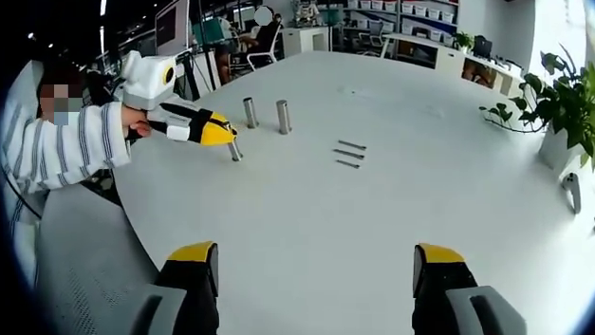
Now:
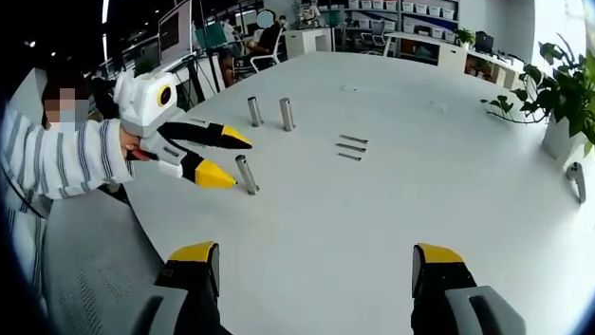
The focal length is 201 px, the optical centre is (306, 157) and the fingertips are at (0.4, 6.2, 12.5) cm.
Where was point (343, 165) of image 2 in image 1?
[341, 171]
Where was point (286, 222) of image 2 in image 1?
[282, 228]
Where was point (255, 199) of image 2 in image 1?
[252, 201]
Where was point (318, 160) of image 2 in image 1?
[315, 165]
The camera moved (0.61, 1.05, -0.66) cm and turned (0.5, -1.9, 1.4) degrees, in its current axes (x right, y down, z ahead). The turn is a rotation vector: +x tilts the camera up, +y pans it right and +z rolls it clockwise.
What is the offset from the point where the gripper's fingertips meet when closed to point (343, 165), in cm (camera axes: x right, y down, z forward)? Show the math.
Match in image 1: (341, 171)
Lens distortion: small
Without the rotation = (341, 171) rotated by (-0.5, 1.9, -1.4) degrees = (348, 172)
Parallax in y = 172 - 165 = 7 px, too small to triangulate
Depth ~ 30.3 cm
Right of the camera ~ 5.8 cm
Down from the camera ~ 1.2 cm
From the fingertips = (right, down, depth) - fingertips = (5.8, 1.2, 30.3) - (0.4, 6.2, 12.5) = (5.4, -5.0, 17.8) cm
Is that point where the fingertips would close? no
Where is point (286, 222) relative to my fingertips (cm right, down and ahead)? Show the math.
Match in image 1: (282, 228)
Lens distortion: too large to triangulate
Depth ~ 23.5 cm
Right of the camera ~ -2.4 cm
Down from the camera ~ 7.8 cm
From the fingertips = (right, down, depth) - fingertips = (-2.4, 7.8, 23.5) - (0.4, 6.2, 12.5) = (-2.8, 1.6, 11.0) cm
Is that point where the fingertips would close? no
